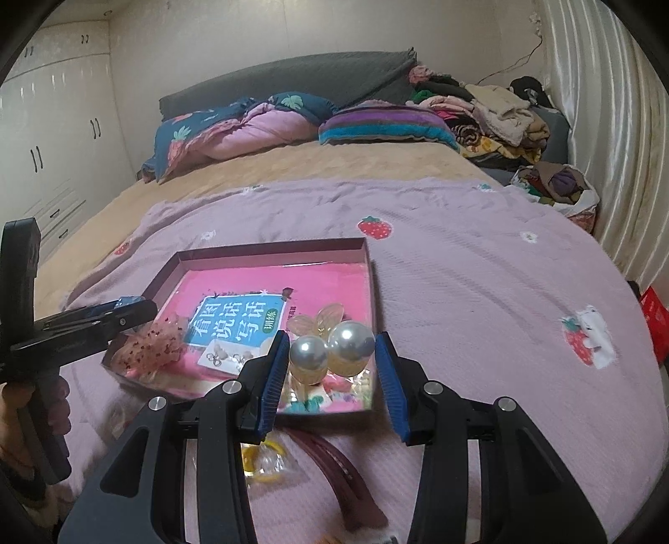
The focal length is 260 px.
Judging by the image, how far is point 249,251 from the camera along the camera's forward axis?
0.35 meters

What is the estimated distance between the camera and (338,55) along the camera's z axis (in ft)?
4.75

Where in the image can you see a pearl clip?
[331, 351]

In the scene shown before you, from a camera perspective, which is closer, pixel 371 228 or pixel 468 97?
pixel 371 228

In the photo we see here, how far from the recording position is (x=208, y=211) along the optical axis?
1.782 feet

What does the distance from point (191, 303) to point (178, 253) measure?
0.10 meters

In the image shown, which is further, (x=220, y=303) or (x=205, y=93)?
(x=205, y=93)

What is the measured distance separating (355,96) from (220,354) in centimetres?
192.4

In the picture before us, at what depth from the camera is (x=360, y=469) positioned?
0.15 m

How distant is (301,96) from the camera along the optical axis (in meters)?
1.04

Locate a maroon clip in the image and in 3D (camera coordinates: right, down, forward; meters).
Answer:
(343, 480), at (0.008, 0.144, 0.137)

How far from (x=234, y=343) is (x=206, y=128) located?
1194 mm

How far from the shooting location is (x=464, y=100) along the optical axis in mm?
1196

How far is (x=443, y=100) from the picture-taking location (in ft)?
3.82

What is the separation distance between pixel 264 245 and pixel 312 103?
3.501 ft

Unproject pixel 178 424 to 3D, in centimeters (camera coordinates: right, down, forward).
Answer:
(-4.8, 4.7, 6.0)

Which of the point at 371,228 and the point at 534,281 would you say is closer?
the point at 534,281

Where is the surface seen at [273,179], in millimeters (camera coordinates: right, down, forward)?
(-172, -281, 703)

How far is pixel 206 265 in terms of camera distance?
370mm
